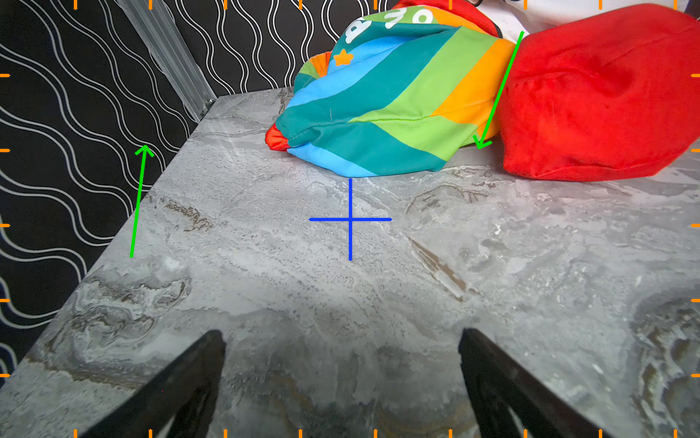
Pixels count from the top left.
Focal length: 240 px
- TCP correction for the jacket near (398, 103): right: 0.052 m; up: 0.066 m
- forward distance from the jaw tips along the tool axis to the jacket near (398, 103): 0.179 m
